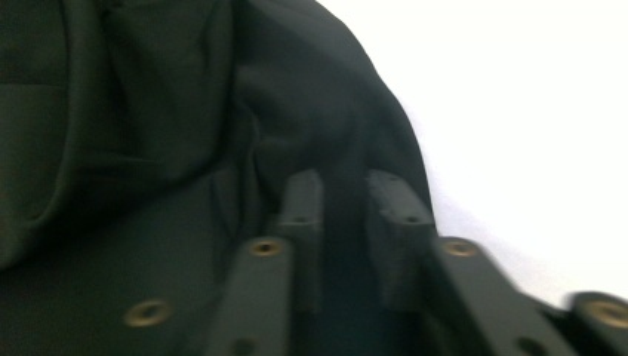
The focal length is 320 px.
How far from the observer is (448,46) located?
170 millimetres

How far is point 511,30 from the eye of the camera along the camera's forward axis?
0.572 feet

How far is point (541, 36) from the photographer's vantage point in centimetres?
17.2

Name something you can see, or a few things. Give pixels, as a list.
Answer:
- dark fabric (150, 149)

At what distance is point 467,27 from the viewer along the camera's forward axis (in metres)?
0.176

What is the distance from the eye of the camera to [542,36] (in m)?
0.172

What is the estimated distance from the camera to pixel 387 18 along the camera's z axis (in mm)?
181

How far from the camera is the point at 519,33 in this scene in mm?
173
